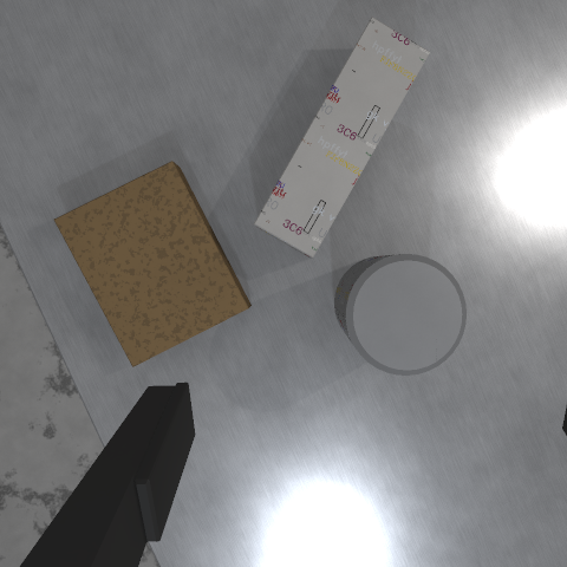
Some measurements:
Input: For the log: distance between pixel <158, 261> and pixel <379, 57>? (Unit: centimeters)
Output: 21.1 cm
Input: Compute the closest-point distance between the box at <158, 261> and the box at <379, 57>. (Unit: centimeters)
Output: 3.2 cm
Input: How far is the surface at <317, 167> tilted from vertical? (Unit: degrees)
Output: 90°
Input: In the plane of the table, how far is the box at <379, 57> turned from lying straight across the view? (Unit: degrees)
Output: 60°
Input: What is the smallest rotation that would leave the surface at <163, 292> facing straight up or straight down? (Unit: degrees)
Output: 0°
